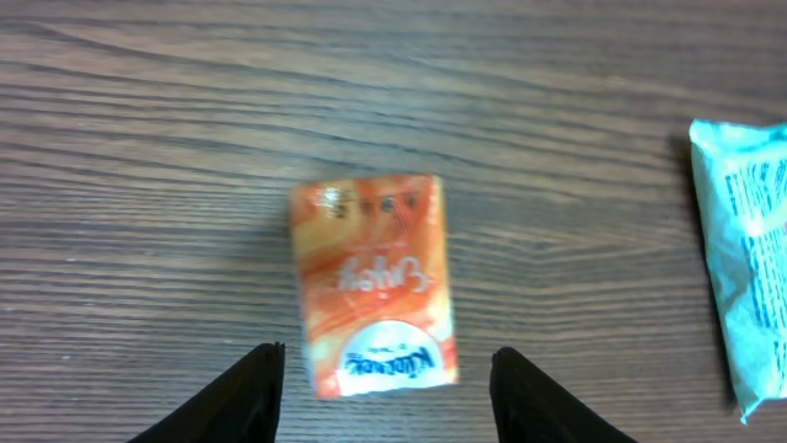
If you subtract the horizontal image position of the teal packet @ (739,153) from that of the small orange foil snack packet @ (367,222), measured from the left edge, is the result positive? Answer: No.
With the camera turned upside down around its lens axis, which side of the small orange foil snack packet @ (367,222) would the teal packet @ (739,153) be on, right or left? Answer: Left.
